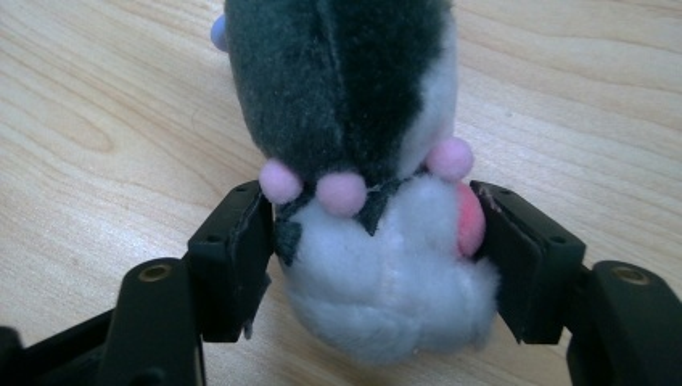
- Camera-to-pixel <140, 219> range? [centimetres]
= 12.0
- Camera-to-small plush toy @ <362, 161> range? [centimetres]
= 6.0
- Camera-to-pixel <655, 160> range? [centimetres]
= 12.5
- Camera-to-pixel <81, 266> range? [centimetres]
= 11.8
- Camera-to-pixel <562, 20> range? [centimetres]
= 13.1
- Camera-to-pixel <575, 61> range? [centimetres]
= 12.9
